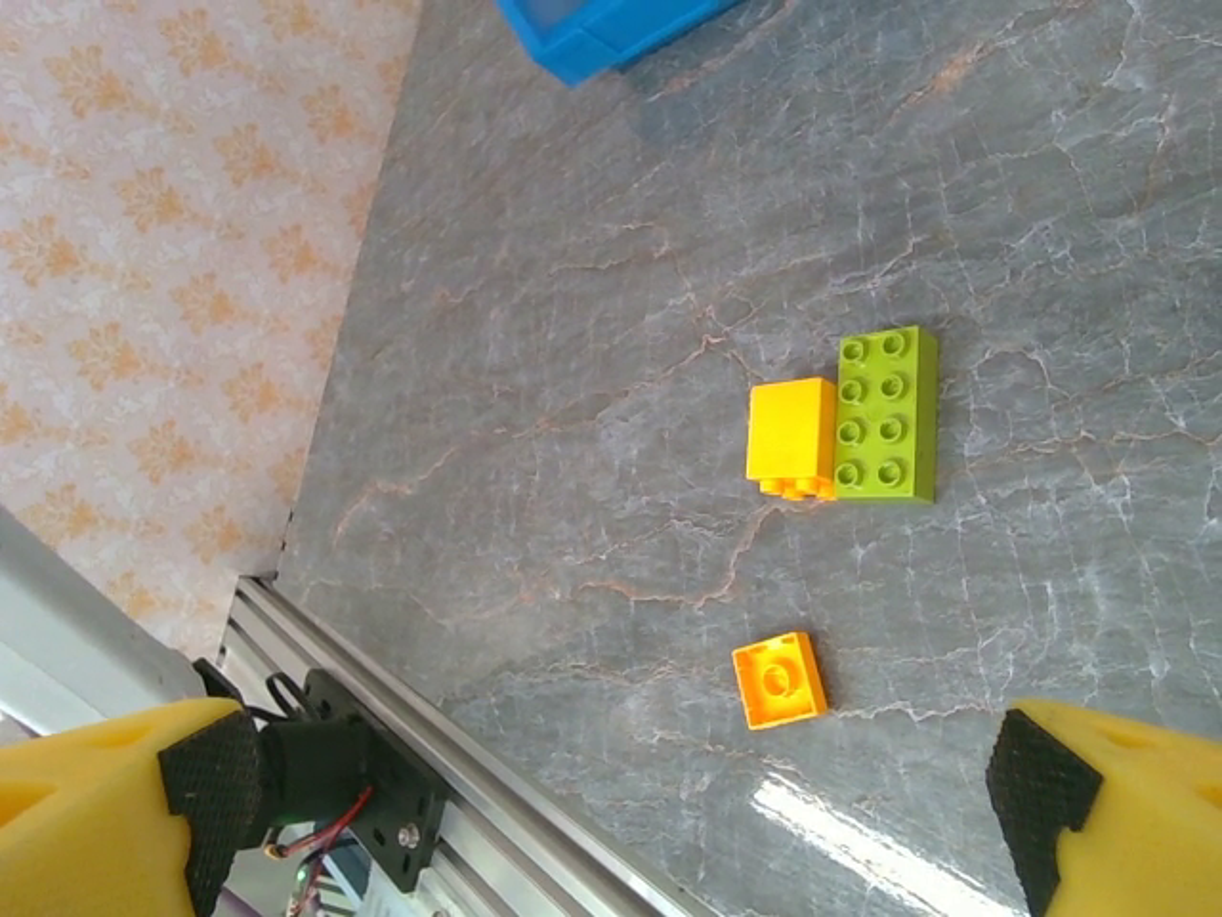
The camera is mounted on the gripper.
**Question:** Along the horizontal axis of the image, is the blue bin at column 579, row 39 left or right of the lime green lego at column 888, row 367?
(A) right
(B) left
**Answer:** B

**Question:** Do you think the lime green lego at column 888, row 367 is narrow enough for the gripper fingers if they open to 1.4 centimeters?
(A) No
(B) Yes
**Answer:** A

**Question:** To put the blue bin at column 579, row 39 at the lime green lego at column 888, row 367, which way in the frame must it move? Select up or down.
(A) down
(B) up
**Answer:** A

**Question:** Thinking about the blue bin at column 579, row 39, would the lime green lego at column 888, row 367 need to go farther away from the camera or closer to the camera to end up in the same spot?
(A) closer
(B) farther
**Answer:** B

